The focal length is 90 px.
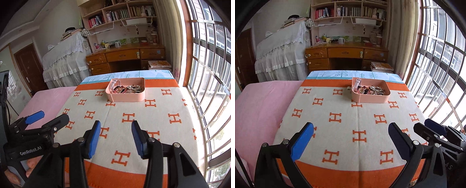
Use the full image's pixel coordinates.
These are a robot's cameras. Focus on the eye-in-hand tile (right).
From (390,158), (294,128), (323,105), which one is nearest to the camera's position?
(390,158)

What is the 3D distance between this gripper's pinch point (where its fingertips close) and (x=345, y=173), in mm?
185

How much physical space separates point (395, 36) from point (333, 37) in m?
1.09

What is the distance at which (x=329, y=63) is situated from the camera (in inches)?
49.26

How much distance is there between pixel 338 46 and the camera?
1.03m

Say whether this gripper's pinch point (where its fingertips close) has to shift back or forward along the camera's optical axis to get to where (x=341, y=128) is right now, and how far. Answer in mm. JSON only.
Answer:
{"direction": "forward", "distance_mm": 165}

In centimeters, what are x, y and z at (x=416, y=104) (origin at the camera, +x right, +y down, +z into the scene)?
(35.5, 3.2, 37.8)

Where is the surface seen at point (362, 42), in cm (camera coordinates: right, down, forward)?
(21.7, -96.7, 132.6)

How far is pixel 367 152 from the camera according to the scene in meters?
0.23

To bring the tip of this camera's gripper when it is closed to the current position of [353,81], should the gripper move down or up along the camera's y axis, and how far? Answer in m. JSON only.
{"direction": "up", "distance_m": 0.123}

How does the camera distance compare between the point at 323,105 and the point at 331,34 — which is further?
the point at 331,34

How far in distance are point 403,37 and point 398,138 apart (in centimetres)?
93.4

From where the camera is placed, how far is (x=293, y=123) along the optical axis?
0.29 m

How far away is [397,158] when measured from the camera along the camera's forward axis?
206mm

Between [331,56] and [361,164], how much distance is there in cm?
124.1

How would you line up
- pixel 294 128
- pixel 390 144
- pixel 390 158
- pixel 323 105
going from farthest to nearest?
pixel 323 105 → pixel 294 128 → pixel 390 144 → pixel 390 158

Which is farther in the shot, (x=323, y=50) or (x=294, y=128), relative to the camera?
(x=323, y=50)

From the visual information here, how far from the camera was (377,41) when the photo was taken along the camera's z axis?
3.641 ft

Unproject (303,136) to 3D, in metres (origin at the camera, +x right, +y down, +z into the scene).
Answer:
(-0.051, 0.042, 0.082)

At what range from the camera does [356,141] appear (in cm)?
26.1

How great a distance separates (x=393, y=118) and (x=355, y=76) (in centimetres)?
35.4

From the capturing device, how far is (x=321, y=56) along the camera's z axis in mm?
1117

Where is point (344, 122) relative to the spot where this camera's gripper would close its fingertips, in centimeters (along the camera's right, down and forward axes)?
(-2.1, 5.2, 18.3)

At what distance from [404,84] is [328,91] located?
1.566 ft

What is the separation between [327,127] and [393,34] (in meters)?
1.26

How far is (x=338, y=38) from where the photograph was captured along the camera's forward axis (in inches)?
53.55

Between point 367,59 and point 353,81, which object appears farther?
point 367,59
